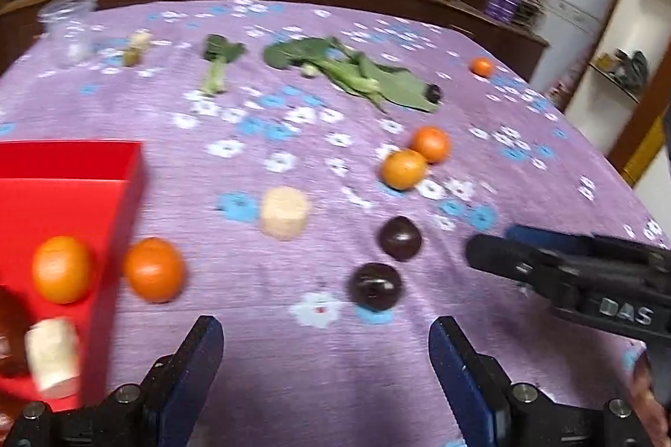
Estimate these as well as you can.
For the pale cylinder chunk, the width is 1.2 inches.
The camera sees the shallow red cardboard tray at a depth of 7.4 inches.
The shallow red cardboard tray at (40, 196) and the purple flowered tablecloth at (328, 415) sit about 9.1 inches from each other.
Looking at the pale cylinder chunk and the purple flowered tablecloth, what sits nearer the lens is the purple flowered tablecloth.
